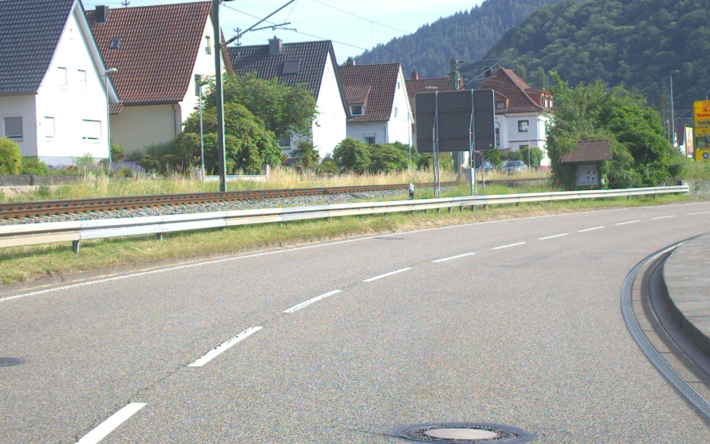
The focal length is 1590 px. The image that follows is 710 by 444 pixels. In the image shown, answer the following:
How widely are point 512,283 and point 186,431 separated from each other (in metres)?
14.7

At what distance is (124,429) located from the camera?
381 inches

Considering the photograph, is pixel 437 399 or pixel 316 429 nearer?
pixel 316 429

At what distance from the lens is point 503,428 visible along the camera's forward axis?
390 inches

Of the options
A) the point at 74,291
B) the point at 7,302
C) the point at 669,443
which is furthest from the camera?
the point at 74,291

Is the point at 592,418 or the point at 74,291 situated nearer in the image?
the point at 592,418

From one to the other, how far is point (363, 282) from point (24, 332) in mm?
9031

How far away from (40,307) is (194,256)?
1040 centimetres

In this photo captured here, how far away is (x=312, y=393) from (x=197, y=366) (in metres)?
1.88

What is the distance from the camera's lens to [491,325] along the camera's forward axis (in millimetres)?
17222

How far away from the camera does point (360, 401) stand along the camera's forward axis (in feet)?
36.9

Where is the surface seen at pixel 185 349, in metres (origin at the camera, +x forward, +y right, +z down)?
(14.23, -1.52, 1.13)

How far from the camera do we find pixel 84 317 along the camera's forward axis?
17120 mm

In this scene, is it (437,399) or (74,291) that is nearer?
(437,399)

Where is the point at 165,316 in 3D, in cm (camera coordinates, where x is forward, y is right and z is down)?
(1751, -209, 103)

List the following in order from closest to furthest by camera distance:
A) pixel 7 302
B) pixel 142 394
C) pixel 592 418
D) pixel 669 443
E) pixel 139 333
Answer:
pixel 669 443 < pixel 592 418 < pixel 142 394 < pixel 139 333 < pixel 7 302

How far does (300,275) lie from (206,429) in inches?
614

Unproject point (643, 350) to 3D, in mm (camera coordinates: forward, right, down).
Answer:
(14877, 2704, 1191)

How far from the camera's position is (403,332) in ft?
53.8

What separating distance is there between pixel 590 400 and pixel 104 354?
4467 millimetres

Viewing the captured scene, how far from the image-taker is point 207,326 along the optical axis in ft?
53.8

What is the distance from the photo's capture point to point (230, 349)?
14311 mm

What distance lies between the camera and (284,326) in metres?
16.6
